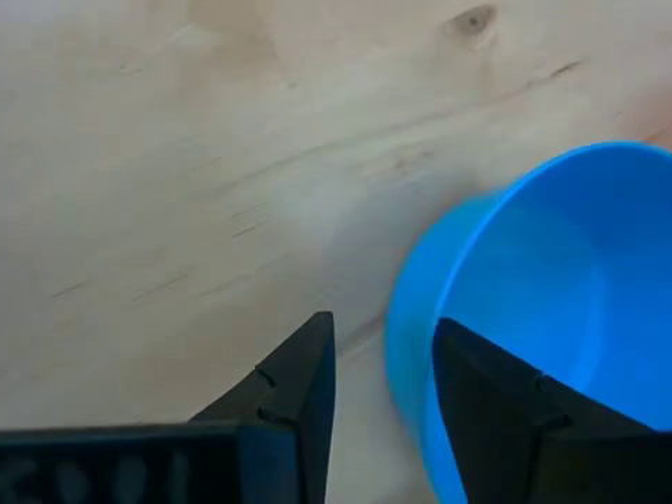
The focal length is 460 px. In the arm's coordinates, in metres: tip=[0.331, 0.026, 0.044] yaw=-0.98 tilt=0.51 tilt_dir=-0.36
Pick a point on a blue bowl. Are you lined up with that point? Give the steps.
Blue bowl: at (583, 263)
Going straight down, the gripper lands at: (336, 311)
Offset right in the picture ≈ 0.094 m
Offset up in the picture ≈ 0.013 m
Picture right, in the arm's axes = (cos(yaw), sin(yaw)) = (cos(-0.98), sin(-0.98)) = (0.557, -0.830)
Picture up, in the arm's axes = (-sin(yaw), cos(yaw)) = (0.830, 0.557)
Move = offset right × picture right + offset up × picture up = 0.094 × (0.557, -0.830) + 0.013 × (0.830, 0.557) = (0.063, -0.071) m
Target = tip + move = (0.331, 0.026) + (0.063, -0.071) = (0.394, -0.045) m
Distance to move = √(0.063² + (-0.071)²) = 0.095 m
Lined up (within 0.02 m)? 0.095 ≥ 0.02, so no
